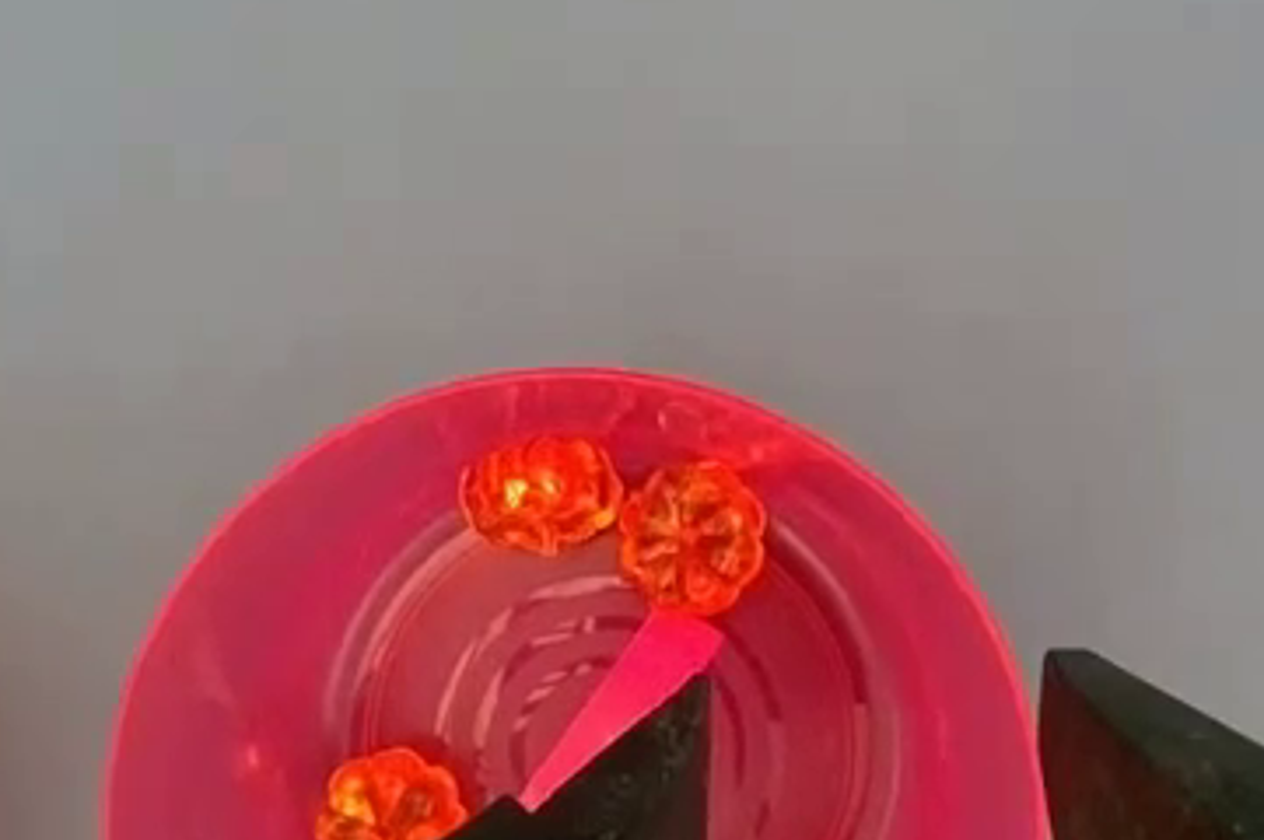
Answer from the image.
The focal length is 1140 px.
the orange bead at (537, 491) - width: 22 millimetres.
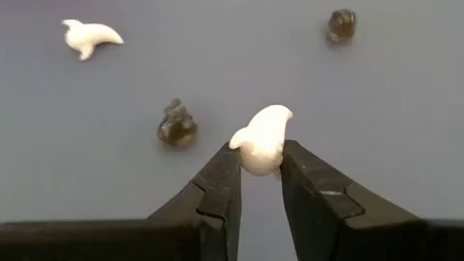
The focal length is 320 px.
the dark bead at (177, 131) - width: 20 millimetres.
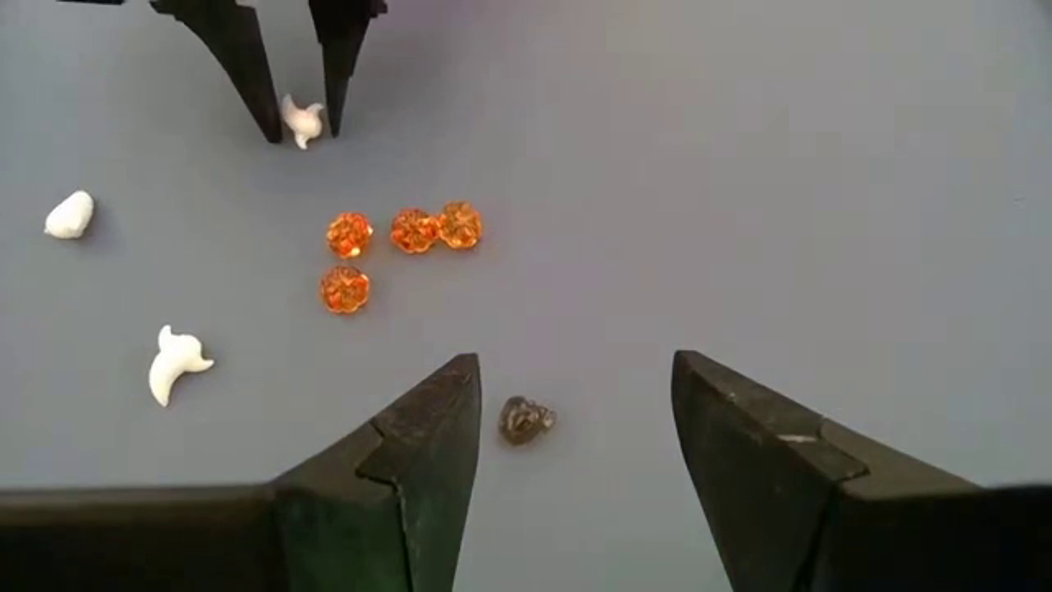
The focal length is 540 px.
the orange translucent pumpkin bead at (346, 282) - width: 22 millimetres.
